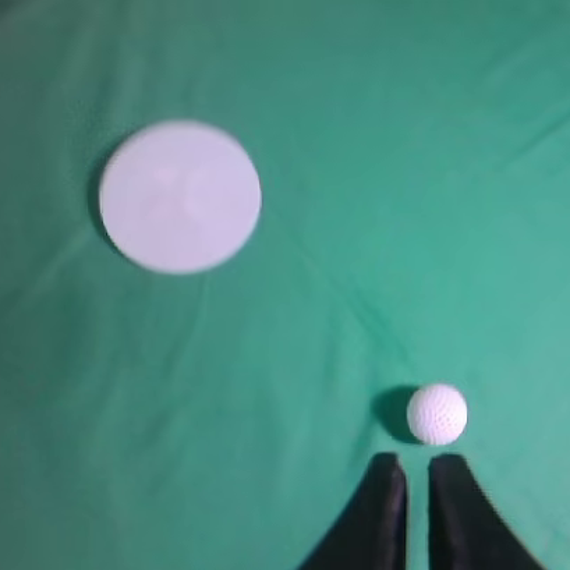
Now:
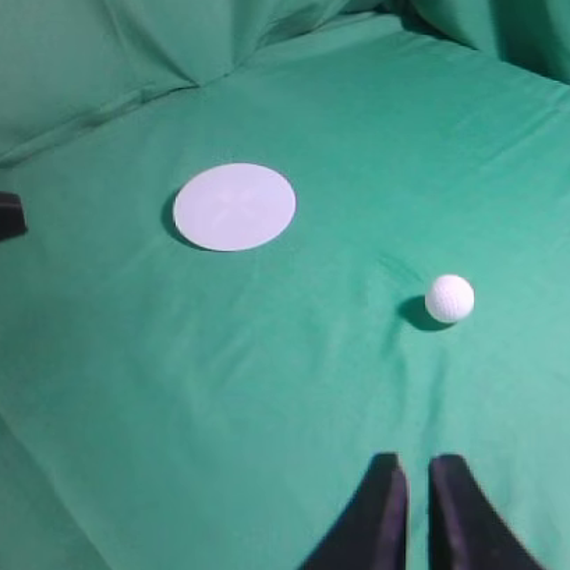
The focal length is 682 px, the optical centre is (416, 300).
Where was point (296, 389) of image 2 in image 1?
[239, 513]
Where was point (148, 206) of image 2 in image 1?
[69, 175]
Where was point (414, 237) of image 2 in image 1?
[407, 280]
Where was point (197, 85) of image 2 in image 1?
out of view
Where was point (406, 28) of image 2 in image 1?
out of view
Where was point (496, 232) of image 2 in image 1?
[513, 287]
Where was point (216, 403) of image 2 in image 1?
[144, 522]
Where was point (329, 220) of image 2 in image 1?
[302, 235]
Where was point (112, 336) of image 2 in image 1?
[20, 398]
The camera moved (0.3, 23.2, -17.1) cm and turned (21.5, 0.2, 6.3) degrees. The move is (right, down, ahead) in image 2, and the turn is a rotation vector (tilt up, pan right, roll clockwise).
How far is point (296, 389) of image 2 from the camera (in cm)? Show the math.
In image 1: (239, 513)
Lens distortion: small
Without the rotation = (239, 513) rotated by (-21.5, -0.2, -6.3) degrees = (241, 874)
Parallax in y = 874 - 389 = 485 px
Pixels from centre = 874 - 300 = 574 px
Depth = (focal length * move down - pixels from centre * move ahead) / parallax = (682 * 23.2 - 574 * (-17.1)) / 485 = (15822.4 - (-9815.4)) / 485 = 25637.8 / 485 = 52.9 cm
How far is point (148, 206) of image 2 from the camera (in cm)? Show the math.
In image 1: (69, 175)
Lens distortion: small
Without the rotation = (69, 175) rotated by (-21.5, -0.2, -6.3) degrees = (64, 474)
Parallax in y = 474 - 206 = 268 px
Pixels from centre = 474 - 300 = 174 px
Depth = (focal length * move down - pixels from centre * move ahead) / parallax = (682 * 23.2 - 174 * (-17.1)) / 268 = (15822.4 - (-2975.4)) / 268 = 18797.8 / 268 = 70.1 cm
